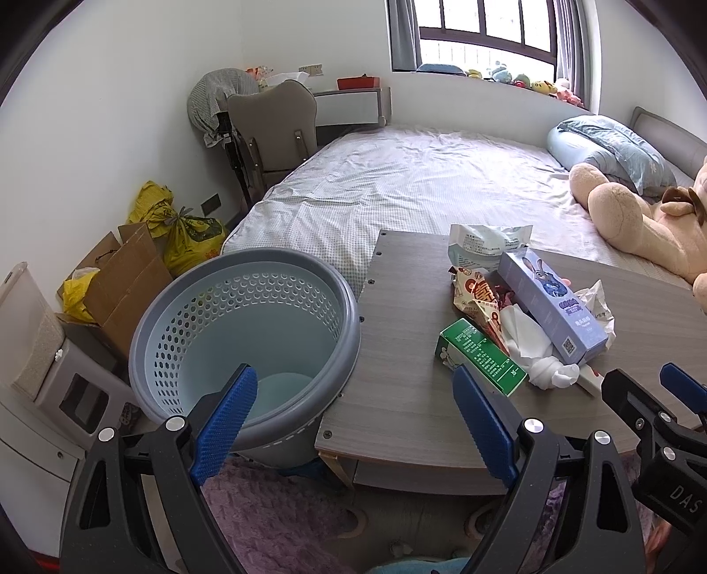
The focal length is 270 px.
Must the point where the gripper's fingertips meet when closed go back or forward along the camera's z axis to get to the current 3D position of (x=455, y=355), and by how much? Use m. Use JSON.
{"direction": "forward", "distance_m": 0.082}

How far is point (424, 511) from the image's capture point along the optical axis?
0.569 m

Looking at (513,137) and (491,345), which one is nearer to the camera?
(491,345)

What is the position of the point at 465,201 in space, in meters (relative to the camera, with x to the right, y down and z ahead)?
(0.300, -0.271, 0.656)

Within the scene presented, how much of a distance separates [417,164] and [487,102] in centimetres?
101.9

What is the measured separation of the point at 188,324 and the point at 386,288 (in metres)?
0.278

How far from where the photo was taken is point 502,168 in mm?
875

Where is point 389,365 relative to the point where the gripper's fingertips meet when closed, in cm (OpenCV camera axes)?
(3.2, 2.4, 11.3)

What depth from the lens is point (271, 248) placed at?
34.8cm

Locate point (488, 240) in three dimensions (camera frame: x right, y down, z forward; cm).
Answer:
(15.0, -6.9, 27.5)

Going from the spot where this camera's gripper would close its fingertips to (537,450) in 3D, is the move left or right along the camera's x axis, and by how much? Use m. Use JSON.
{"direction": "right", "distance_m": 0.052}

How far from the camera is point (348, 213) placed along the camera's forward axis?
622 mm

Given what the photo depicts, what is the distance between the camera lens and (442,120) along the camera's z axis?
140.2 centimetres

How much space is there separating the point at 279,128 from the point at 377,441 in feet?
4.404

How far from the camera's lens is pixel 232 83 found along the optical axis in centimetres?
99.3

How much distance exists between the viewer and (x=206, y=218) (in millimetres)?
1186

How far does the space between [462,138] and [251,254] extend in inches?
54.72

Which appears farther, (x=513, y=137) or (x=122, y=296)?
(x=513, y=137)

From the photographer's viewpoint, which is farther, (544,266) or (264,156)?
(264,156)

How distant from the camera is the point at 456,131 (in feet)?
4.310

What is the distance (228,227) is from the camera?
5.277 ft

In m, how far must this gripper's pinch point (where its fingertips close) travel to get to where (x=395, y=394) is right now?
0.108

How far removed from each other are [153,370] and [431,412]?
29.8cm

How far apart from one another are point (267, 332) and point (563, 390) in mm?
419

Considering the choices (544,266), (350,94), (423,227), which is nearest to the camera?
(544,266)

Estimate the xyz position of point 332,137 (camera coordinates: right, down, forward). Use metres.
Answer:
(-0.128, -0.938, 1.355)

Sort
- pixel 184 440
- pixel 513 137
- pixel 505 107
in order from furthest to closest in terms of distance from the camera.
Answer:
pixel 513 137 → pixel 505 107 → pixel 184 440
